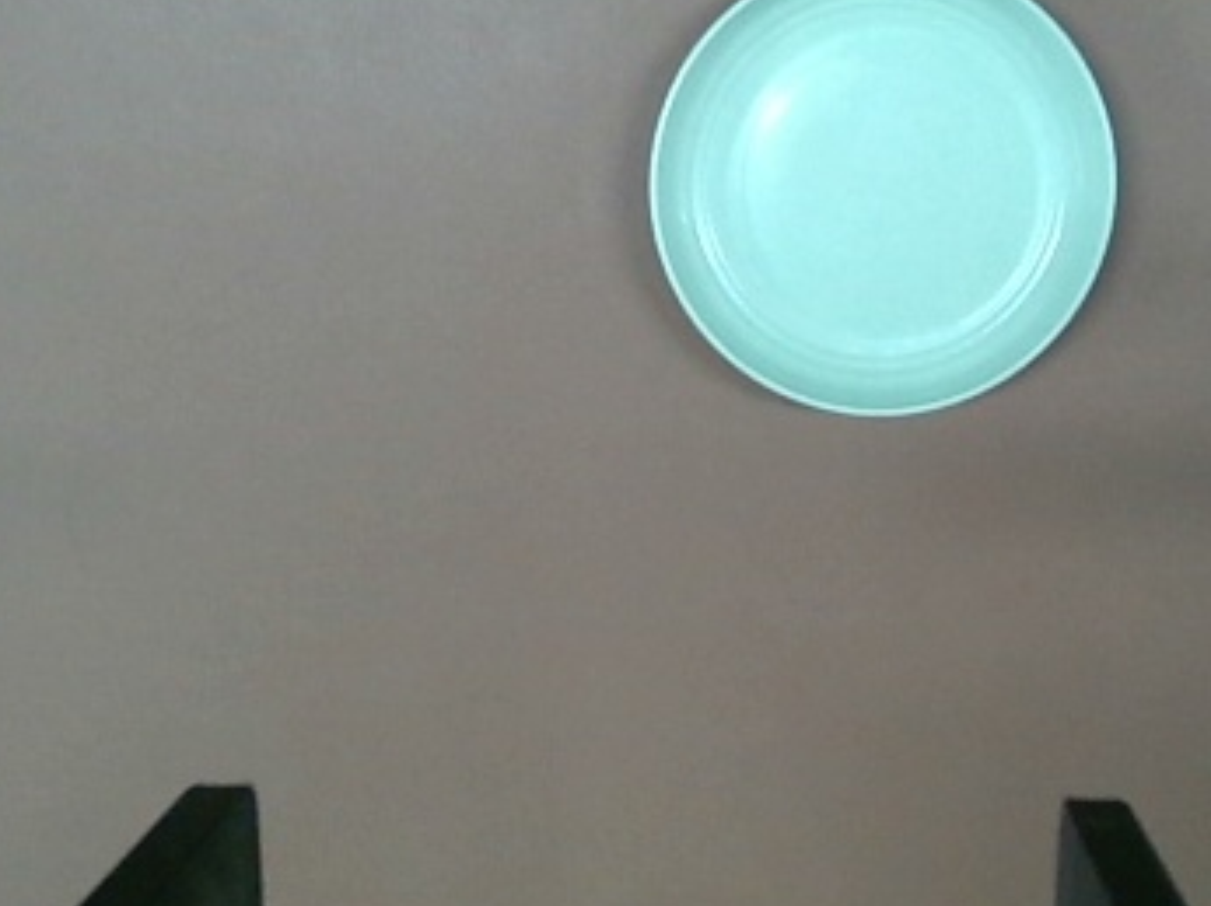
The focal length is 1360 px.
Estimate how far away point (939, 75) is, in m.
0.591
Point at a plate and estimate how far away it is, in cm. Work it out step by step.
Location: (887, 145)
Edge pixels: (652, 183), (1114, 183)
Apparent size = 1114 - 652 = 462 px
True size ~ 19.9 cm
Depth = focal length * true size / apparent size = 1360 * 19.9 / 462 = 58.6 cm
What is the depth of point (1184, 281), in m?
0.610
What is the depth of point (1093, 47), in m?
0.593
